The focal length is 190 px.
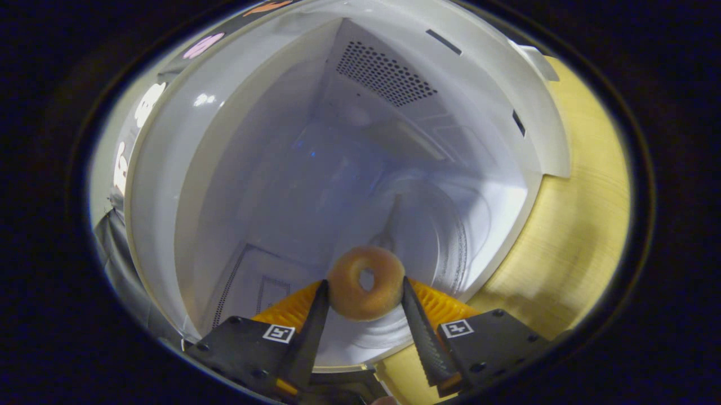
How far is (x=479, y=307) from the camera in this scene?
0.126 metres

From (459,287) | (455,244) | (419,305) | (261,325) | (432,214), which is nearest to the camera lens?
(261,325)

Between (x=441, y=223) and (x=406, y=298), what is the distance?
92mm

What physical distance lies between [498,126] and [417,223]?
0.143 metres

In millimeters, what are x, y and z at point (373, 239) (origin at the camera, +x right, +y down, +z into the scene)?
(15, 51, 236)

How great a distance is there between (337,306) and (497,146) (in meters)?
0.172

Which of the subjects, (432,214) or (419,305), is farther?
(432,214)

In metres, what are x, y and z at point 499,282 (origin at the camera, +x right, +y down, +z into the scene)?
(0.135, 0.085, 0.124)

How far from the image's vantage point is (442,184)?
0.596ft

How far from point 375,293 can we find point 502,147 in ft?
0.470

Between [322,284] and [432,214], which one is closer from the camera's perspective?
[322,284]

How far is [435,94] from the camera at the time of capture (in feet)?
0.247

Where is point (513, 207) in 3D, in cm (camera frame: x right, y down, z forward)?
(12.3, 0.1, 10.9)

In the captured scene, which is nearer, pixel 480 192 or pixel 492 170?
pixel 492 170

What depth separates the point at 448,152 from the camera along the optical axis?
132mm

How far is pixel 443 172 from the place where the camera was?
174 millimetres

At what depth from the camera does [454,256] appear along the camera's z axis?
13.6 cm

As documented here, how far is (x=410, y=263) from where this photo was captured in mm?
177

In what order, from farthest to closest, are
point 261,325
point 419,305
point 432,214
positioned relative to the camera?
point 432,214 → point 419,305 → point 261,325

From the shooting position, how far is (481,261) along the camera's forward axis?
0.114 meters

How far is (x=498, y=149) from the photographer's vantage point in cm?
8.7

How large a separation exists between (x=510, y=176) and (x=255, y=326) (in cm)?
19.8
